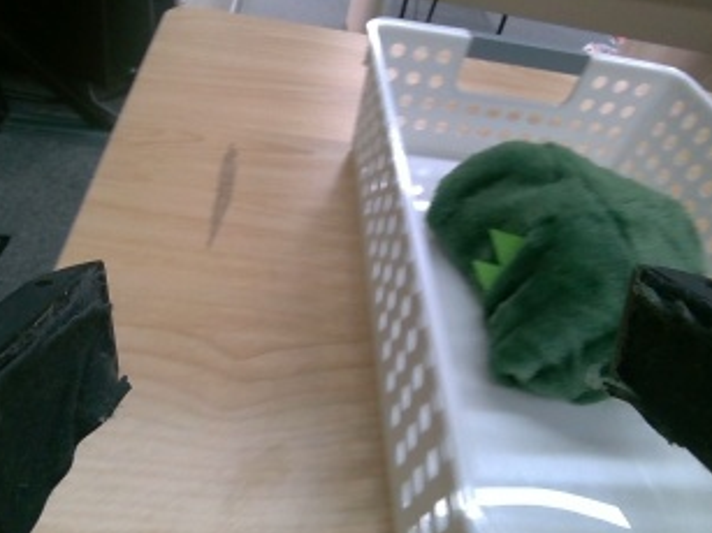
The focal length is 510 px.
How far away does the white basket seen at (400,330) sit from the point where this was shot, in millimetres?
~198 millimetres
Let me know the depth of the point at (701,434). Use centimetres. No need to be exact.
~8 centimetres
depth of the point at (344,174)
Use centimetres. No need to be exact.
~33 centimetres
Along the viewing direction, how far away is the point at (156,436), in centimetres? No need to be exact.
~19 centimetres
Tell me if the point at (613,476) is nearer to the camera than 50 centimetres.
Yes
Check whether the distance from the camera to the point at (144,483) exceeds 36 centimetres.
No
